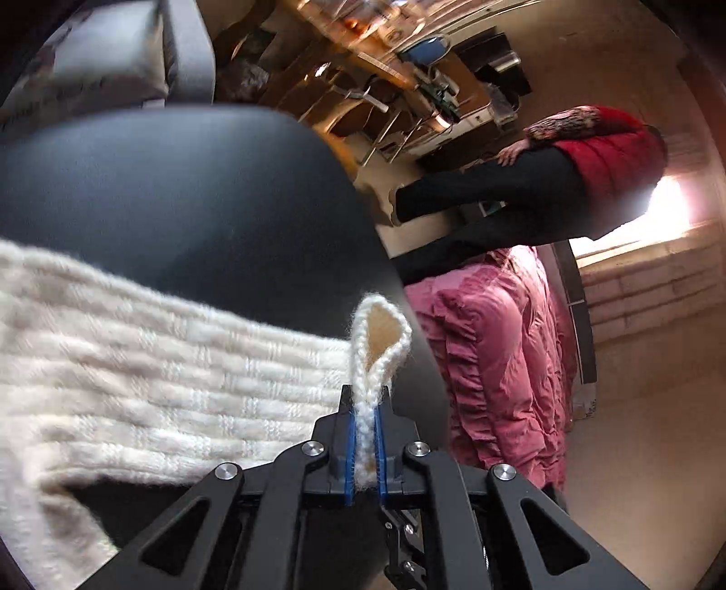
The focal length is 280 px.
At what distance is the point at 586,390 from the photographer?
7.188 ft

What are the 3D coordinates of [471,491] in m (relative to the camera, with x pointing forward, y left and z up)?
(0.061, -0.029, -0.046)

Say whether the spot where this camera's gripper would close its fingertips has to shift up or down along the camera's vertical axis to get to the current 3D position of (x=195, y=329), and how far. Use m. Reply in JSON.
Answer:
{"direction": "up", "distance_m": 0.028}

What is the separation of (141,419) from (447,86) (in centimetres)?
155.5

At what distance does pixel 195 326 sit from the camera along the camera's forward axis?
0.165 m

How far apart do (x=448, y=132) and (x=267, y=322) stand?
5.991 feet

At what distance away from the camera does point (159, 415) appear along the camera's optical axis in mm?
134

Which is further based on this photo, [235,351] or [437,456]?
[235,351]

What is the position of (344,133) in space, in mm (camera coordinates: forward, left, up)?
(965, 75, 759)

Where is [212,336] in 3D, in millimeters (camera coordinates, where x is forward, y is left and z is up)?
(174, 104, -12)

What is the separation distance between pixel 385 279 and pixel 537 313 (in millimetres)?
1011

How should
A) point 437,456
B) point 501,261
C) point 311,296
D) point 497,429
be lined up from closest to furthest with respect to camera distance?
point 437,456
point 311,296
point 497,429
point 501,261

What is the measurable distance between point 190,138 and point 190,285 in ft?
0.505

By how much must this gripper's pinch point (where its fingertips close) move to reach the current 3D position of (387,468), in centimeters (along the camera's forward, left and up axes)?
(-6.0, -0.7, -0.7)

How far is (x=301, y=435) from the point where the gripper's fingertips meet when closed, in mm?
108

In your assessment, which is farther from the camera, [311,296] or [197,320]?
[311,296]

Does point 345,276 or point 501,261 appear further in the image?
point 501,261

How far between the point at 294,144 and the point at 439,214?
1843 mm

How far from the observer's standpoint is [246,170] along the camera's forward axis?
0.768 ft

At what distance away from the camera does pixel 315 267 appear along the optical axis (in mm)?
274

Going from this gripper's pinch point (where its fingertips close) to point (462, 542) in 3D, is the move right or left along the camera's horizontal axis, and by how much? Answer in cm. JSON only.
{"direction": "right", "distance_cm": 2.0}

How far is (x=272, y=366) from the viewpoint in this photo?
20.6cm

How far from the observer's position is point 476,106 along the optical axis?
118.5 centimetres

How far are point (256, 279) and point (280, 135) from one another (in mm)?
196

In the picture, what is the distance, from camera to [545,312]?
128.3cm

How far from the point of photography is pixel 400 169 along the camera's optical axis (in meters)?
1.681

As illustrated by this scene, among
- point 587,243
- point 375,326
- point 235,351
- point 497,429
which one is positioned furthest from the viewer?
point 587,243
